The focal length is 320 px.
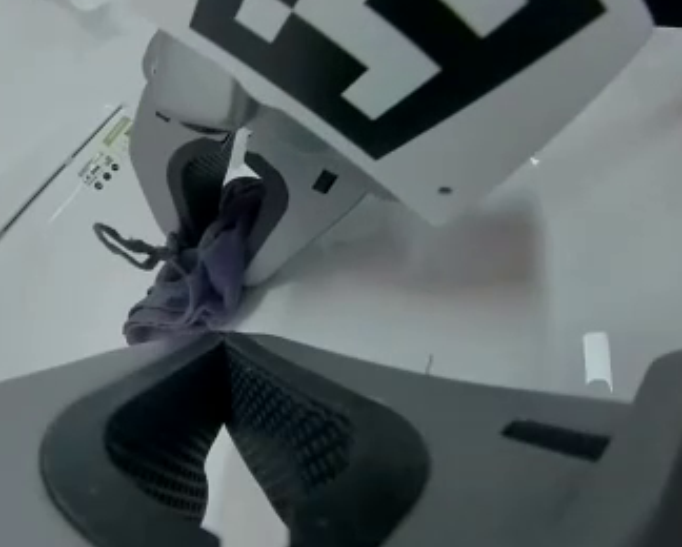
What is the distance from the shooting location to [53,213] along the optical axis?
23.1cm

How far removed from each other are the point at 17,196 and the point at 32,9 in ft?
2.075

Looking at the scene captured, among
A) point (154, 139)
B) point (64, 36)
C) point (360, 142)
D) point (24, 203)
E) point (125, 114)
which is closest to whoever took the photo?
point (360, 142)

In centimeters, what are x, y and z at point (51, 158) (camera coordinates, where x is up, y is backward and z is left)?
(11.0, -23.0, 30.6)

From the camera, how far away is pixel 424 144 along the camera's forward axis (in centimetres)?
7.6

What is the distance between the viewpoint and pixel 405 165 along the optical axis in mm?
83

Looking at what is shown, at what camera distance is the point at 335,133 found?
0.250ft

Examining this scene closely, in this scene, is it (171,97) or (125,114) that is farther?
(125,114)

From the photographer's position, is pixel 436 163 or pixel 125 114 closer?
pixel 436 163

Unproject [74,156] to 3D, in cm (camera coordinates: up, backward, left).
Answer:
(11.8, -25.1, 29.0)

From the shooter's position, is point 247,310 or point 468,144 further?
point 247,310

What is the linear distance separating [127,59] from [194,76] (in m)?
0.808

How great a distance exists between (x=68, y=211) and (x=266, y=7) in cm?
32.9

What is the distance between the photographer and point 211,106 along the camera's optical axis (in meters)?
0.070

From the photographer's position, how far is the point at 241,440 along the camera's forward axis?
87 millimetres

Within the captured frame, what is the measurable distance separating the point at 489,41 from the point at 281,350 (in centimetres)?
8.3

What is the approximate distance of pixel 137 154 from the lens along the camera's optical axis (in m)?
0.115

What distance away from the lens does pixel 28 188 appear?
210 mm

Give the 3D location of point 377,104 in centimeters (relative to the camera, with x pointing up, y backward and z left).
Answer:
(3.7, -6.8, -1.0)

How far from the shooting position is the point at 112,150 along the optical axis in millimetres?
286

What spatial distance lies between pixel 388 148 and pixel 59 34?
84.5cm

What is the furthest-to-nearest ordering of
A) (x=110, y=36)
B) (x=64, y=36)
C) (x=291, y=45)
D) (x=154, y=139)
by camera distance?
(x=110, y=36), (x=64, y=36), (x=154, y=139), (x=291, y=45)
